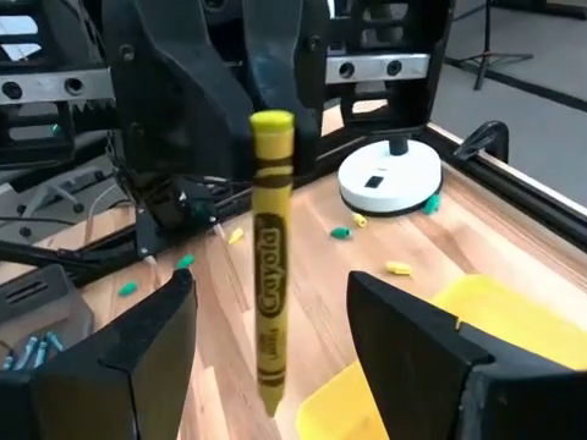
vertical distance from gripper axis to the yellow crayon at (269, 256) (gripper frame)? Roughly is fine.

up by 15 mm

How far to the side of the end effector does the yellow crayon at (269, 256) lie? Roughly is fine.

left by 4 mm

